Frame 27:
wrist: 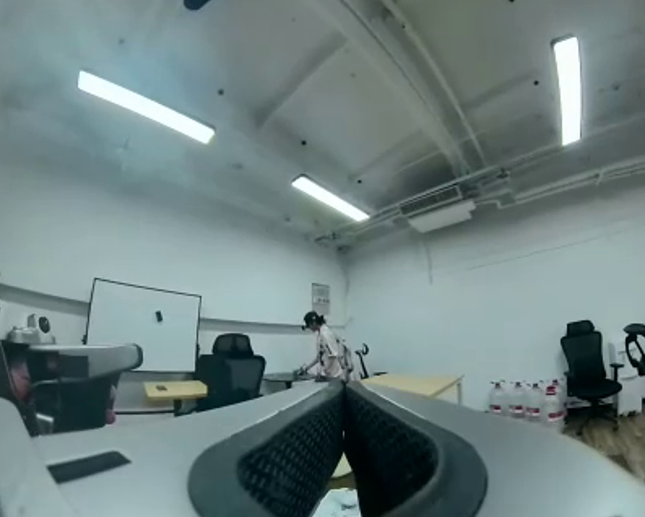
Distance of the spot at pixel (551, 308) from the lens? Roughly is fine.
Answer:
2.3 m.
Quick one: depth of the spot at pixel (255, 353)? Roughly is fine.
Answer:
3.4 m.
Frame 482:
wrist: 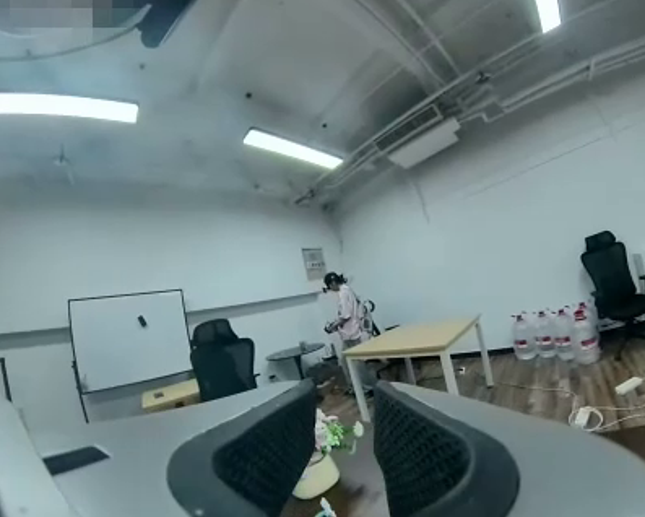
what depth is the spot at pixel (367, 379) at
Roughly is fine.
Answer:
3.1 m.
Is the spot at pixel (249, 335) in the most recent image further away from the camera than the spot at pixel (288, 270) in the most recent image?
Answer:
No.
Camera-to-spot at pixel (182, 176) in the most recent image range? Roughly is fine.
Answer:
3.0 m.
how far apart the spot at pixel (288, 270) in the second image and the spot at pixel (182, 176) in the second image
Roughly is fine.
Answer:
2.0 m.
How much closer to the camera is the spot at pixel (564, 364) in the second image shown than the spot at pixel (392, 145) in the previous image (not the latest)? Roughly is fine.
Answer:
1.3 m.
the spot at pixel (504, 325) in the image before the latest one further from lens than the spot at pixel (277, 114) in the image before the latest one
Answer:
Yes.
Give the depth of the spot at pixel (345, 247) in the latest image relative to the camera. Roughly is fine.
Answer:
4.7 m.
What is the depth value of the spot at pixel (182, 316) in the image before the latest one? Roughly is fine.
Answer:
2.7 m.
